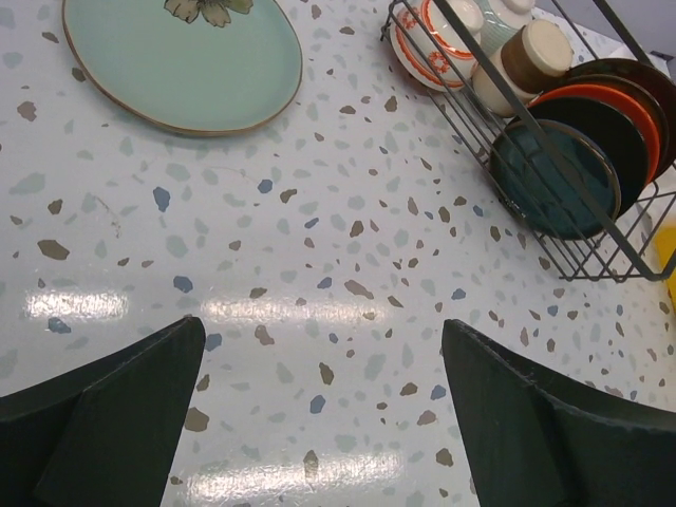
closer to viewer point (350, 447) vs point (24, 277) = point (24, 277)
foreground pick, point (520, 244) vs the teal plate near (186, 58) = teal plate near (186, 58)
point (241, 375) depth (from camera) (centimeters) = 32.3
